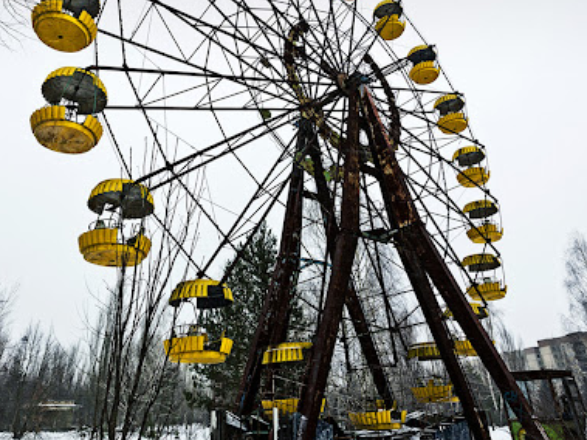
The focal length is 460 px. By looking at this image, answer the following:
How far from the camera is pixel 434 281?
9.12 metres

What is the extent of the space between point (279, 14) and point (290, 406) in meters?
8.29

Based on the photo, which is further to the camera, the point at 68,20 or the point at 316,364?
the point at 316,364

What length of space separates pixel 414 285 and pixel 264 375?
401 cm

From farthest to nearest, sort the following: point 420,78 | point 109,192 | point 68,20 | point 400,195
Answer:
point 420,78 > point 400,195 > point 109,192 > point 68,20

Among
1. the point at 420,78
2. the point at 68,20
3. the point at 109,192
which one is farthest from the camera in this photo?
the point at 420,78

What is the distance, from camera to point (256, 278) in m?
20.6

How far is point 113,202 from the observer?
7177mm

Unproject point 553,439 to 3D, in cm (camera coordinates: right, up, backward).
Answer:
(443, -374, -818)

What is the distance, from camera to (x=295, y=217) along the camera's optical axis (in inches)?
441

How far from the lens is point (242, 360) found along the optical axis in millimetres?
18554

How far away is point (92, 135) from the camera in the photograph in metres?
6.15

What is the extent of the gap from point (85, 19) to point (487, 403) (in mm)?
43449

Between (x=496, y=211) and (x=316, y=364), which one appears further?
(x=496, y=211)

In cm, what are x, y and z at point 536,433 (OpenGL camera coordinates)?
(393, -346, -776)

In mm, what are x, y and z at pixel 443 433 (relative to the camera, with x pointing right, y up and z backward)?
(3465, -4938, -10957)

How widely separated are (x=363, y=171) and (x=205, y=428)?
34.8 meters

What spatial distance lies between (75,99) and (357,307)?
808 centimetres

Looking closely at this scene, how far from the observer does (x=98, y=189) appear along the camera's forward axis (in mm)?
7091

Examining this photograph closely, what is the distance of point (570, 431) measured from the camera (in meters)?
7.83

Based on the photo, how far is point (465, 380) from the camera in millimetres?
10286

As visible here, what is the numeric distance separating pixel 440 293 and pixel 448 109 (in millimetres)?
5969

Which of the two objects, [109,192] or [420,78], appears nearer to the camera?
[109,192]
